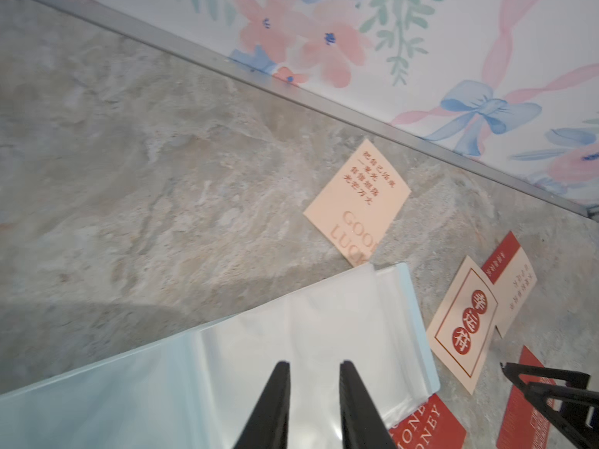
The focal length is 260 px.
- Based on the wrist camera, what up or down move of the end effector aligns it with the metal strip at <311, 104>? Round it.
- 0.07 m up.
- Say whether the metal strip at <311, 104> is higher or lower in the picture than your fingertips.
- Higher.
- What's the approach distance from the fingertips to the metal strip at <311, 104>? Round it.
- ~0.30 m.
